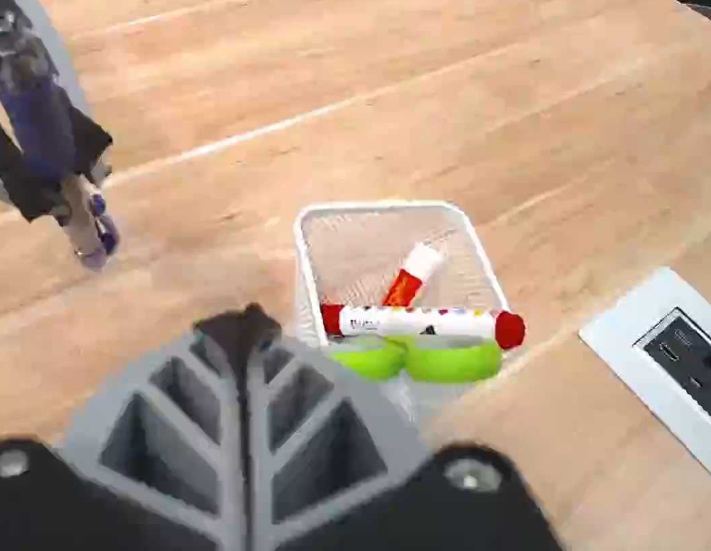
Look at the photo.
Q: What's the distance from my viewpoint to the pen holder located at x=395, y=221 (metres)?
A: 0.37
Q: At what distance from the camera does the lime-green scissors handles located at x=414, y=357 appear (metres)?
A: 0.23
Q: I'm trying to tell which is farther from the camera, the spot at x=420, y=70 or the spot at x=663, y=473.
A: spot at x=420, y=70
